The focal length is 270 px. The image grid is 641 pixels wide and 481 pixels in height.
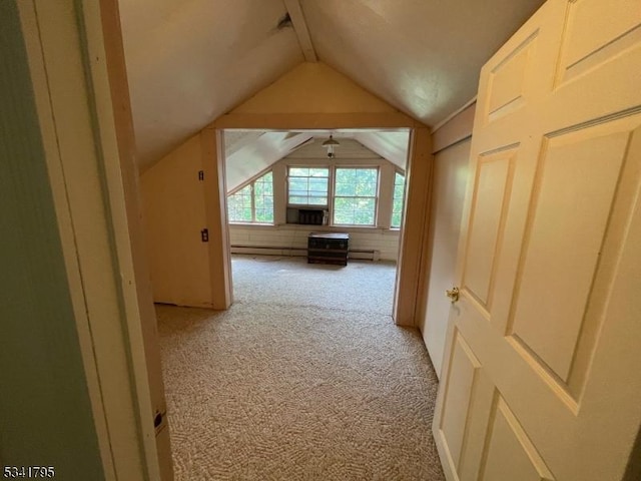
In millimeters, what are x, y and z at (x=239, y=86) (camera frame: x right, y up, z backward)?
(-633, 1207, -2102)

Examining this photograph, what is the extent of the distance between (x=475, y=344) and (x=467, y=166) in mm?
1076

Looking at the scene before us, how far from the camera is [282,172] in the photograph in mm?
5316

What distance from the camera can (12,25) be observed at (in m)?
0.27

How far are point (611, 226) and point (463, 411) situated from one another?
3.07ft

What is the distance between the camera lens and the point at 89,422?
389 mm

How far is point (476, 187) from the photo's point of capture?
1.11 meters

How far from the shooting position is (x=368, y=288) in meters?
3.71

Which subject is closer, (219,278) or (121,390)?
(121,390)

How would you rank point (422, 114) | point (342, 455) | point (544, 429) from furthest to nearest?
point (422, 114) → point (342, 455) → point (544, 429)

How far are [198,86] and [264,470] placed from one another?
7.52ft

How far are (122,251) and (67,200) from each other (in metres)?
0.10

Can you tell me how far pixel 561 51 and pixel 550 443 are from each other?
0.94 meters

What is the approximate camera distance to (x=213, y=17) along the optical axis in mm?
1351

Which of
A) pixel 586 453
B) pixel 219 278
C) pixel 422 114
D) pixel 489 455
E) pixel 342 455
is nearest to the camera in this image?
pixel 586 453

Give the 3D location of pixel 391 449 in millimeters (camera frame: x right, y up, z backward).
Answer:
(372, -1099, -1409)

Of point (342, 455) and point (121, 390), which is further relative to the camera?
point (342, 455)

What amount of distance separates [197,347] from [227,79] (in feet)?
6.96

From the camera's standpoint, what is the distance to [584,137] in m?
0.58

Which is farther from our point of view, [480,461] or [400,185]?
[400,185]

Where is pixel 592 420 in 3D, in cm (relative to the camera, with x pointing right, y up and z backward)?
(53, -35, -52)

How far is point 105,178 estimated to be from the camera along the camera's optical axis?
0.37 meters

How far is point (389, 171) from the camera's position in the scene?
5.03 m
